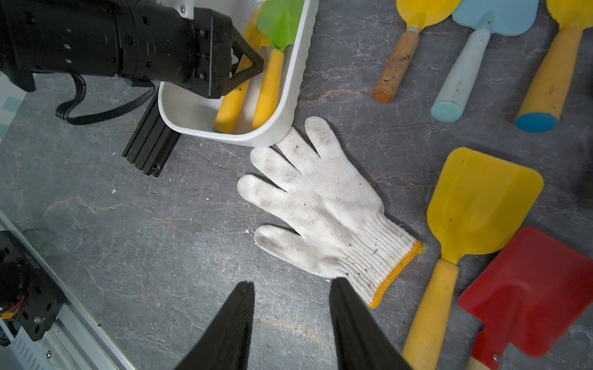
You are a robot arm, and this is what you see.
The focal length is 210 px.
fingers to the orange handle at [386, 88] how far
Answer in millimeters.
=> It's 209 mm.
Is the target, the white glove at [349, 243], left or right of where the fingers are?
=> Easy: right.
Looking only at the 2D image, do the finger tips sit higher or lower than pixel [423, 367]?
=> In the 2D image, the finger tips appear higher than pixel [423, 367].
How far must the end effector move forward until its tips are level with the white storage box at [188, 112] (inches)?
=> It's 8.9 in.
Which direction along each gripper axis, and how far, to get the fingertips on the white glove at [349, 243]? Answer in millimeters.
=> Go 60 mm right, 68 mm down and 107 mm forward.
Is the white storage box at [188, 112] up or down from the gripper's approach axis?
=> It's up.
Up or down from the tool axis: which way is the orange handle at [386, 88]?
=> Shift up.
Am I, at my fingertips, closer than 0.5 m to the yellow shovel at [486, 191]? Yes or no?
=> yes
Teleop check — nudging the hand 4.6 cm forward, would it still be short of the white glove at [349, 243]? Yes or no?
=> yes
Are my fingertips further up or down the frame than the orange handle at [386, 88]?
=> In the frame, the fingertips appear further down.
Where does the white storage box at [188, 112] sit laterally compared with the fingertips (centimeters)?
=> Just about 14.3 cm left.
